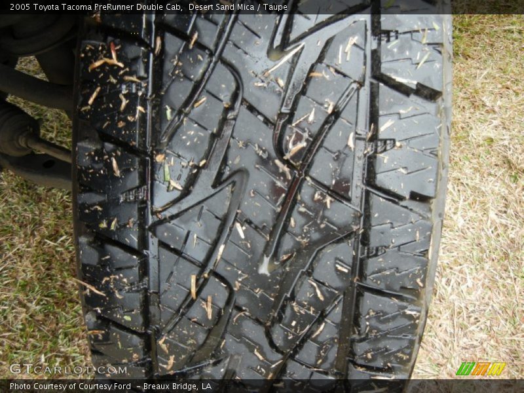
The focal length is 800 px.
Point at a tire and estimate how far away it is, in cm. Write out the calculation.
Pixel: (259, 190)
Edges: (86, 321), (450, 44)
Apparent span = sqrt((450 - 86)^2 + (321 - 44)^2) = 457 px
True span ≈ 29.7 cm
Distance from the camera = focal length * true span / apparent span = 800 * 29.7 / 457 = 52.0 cm
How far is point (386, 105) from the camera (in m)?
0.514
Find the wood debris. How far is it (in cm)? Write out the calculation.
Pixel: (284, 59)
Edges: (264, 75), (304, 43)
Apparent span = sqrt((304 - 264)^2 + (75 - 43)^2) = 51 px
True span ≈ 3.3 cm
Distance from the camera = focal length * true span / apparent span = 800 * 3.3 / 51 = 51.8 cm
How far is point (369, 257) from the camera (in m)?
0.528
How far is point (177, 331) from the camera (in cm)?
54.1
